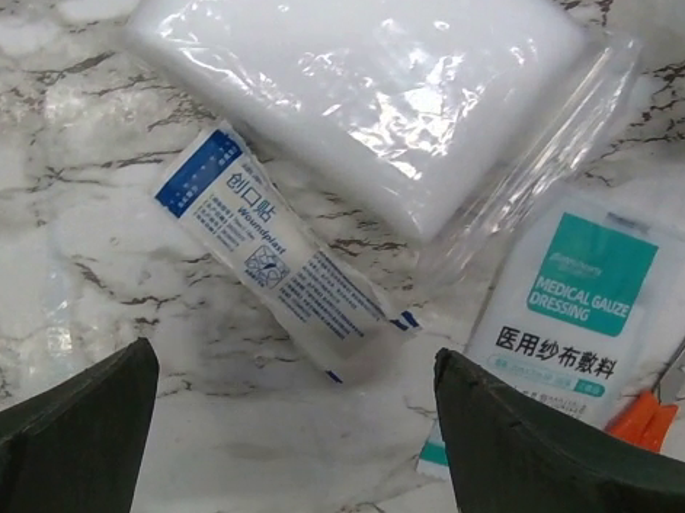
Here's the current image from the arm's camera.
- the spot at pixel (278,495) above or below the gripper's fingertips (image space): below
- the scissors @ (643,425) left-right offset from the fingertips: right: 0.120 meters
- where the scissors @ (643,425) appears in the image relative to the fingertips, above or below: below
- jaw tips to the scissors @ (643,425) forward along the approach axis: 0.008 meters
